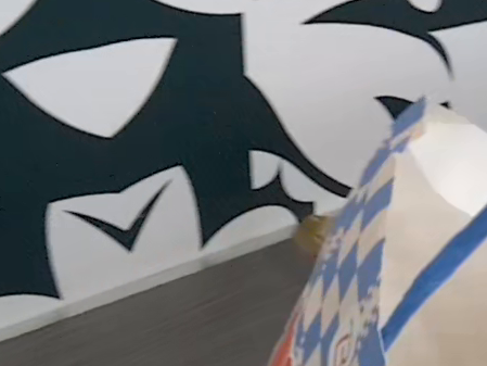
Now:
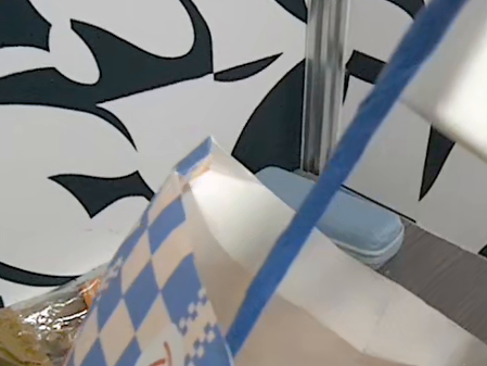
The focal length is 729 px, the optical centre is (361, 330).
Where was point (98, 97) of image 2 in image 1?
[432, 25]
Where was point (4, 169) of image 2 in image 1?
[341, 86]
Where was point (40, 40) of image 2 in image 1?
out of view
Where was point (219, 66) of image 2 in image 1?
out of view
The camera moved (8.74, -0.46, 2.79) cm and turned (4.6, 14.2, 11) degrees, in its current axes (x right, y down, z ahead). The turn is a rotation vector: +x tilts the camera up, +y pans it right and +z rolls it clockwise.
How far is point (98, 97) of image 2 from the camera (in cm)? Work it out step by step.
Same point in image 1: (432, 25)
Lens distortion: small, but non-square pixels can throw off triangulation
Depth by eye ≈ 64.5 cm
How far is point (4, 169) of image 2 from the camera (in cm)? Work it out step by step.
Same point in image 1: (341, 86)
Lens distortion: small, but non-square pixels can throw off triangulation
Depth by eye ≈ 60.0 cm
